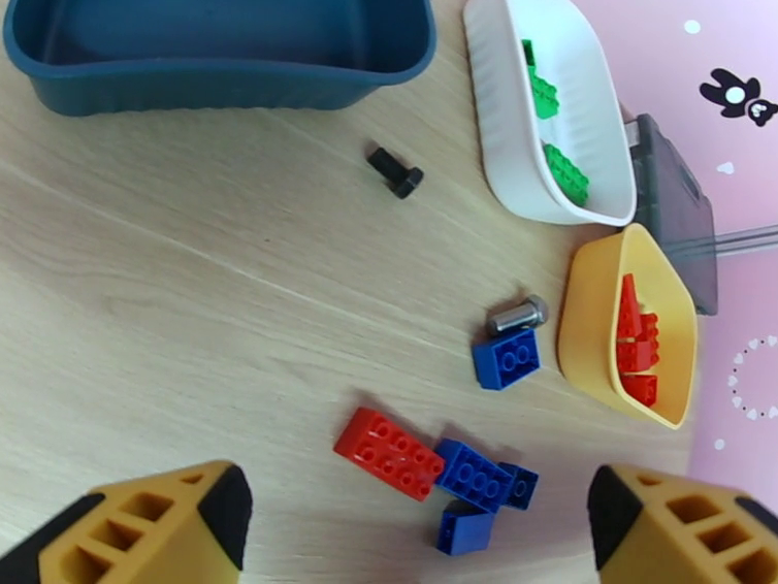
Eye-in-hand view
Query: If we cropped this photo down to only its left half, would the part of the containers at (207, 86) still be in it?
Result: Yes
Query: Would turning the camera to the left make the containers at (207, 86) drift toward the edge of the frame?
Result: No
